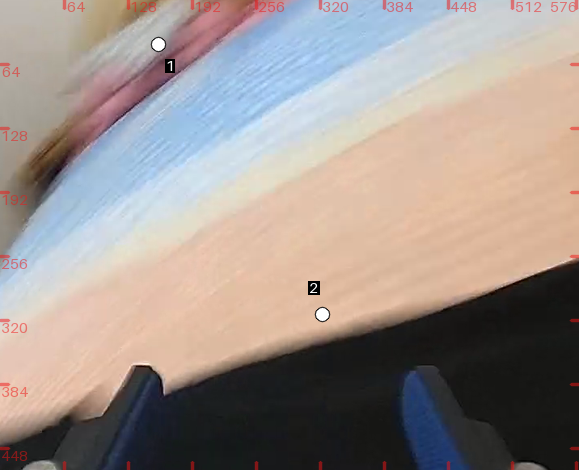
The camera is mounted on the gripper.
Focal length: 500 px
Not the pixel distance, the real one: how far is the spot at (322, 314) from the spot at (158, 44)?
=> ~130.8 cm.
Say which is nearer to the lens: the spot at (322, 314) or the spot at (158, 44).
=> The spot at (322, 314).
